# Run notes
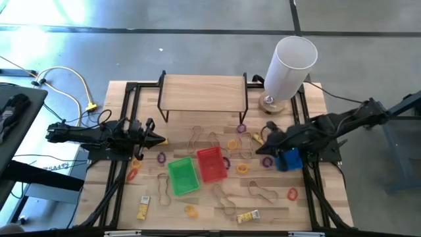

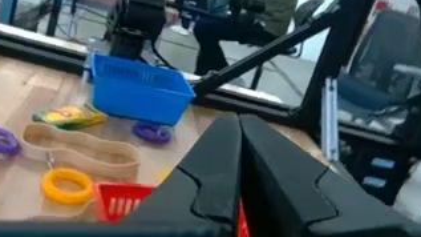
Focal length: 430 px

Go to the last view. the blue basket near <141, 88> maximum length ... 14 cm.
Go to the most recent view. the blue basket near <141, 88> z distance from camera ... 61 cm.
